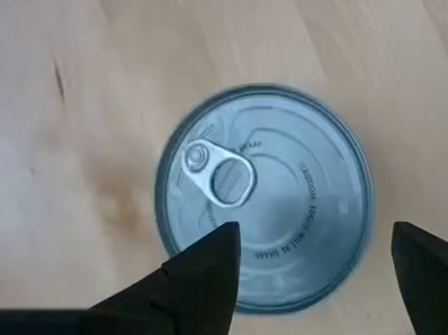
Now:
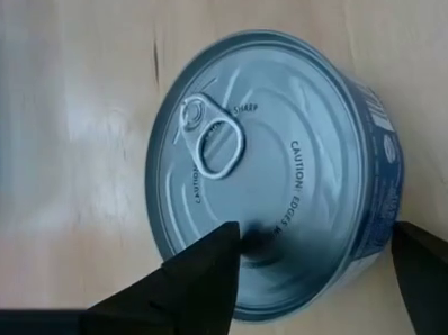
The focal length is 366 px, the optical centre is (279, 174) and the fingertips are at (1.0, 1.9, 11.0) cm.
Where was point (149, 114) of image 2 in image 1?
[56, 132]
